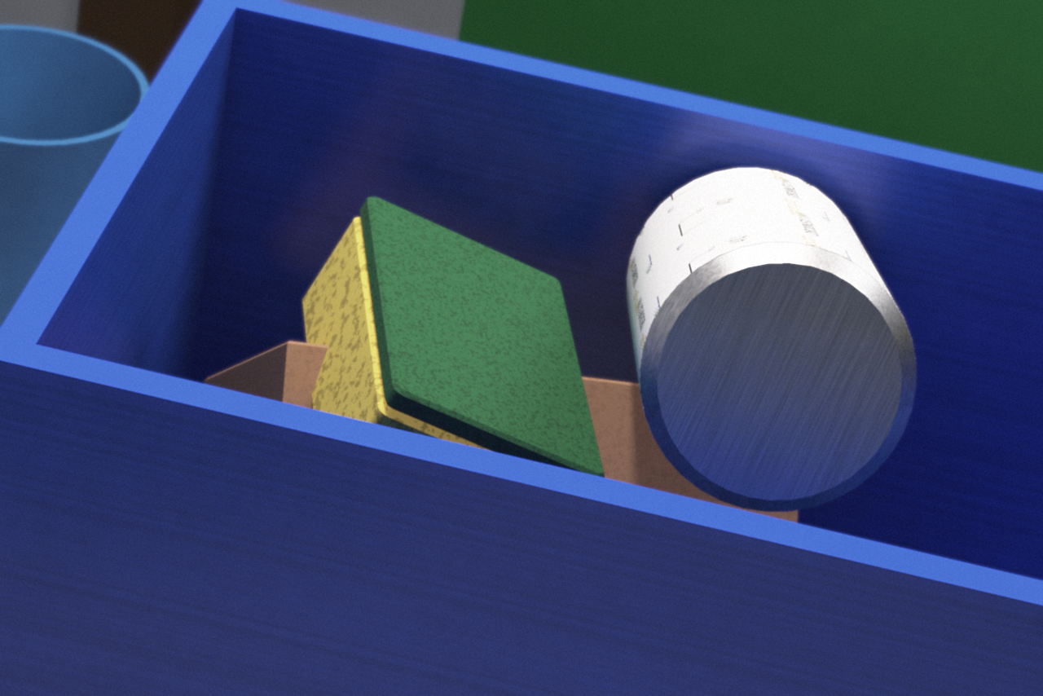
(1) The sponge located at (x=448, y=342) — depth? Tell me briefly.
Solution: 29.7 in or so.
(2) Could you check which is nearer to the camera, the point at (x=45, y=90) or the can located at (x=766, y=342)? Answer in a sentence.
Solution: The can located at (x=766, y=342) sits closer.
(3) Along the viewing direction, how far away is the point at (x=292, y=308)? Tell me briefly.
Solution: Maybe 34.7 in.
(4) Next: the point at (x=43, y=24) or the point at (x=1014, y=549), which is closer to the camera? Tell me briefly.
Solution: Should be the point at (x=1014, y=549).
(5) Does the point at (x=12, y=77) appear deeper in the image than the point at (x=64, y=269)?
Solution: Yes.
